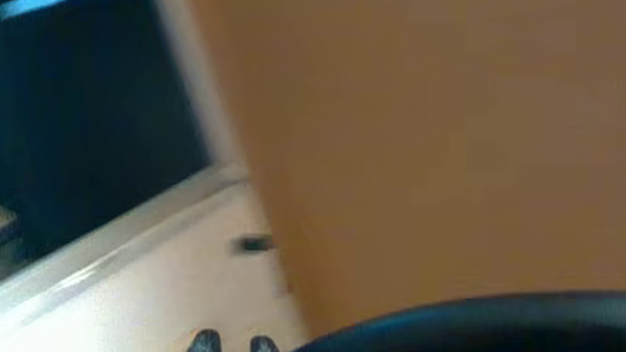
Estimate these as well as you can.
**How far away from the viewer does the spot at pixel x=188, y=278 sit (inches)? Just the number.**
23.2

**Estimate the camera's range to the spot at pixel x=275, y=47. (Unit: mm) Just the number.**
517

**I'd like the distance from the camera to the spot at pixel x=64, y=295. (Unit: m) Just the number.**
0.500

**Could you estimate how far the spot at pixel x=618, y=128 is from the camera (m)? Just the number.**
0.346

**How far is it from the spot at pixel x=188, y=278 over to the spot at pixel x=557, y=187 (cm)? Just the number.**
36.8

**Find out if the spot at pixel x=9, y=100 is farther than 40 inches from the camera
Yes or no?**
no

